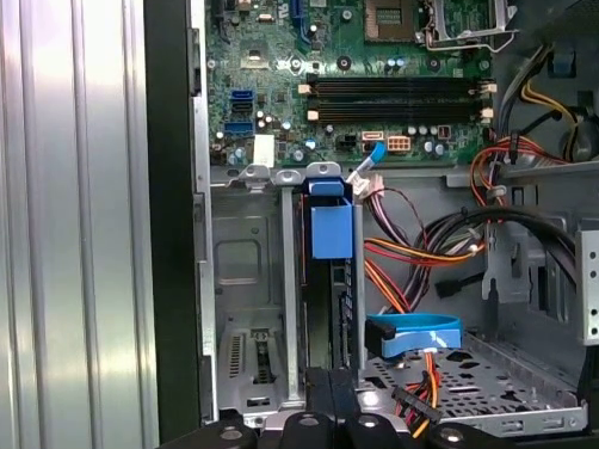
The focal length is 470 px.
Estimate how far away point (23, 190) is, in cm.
37.0
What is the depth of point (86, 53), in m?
0.375
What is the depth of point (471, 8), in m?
0.383
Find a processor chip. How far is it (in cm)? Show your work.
Pixel: (389, 11)
Opposite edges: (365, 17), (413, 17)
Size in the image = 413 − 365 = 48 px
Actual size ≈ 3.9 cm
Distance = focal length × actual size ÷ size in the image = 470 × 3.9 ÷ 48 = 38.2 cm
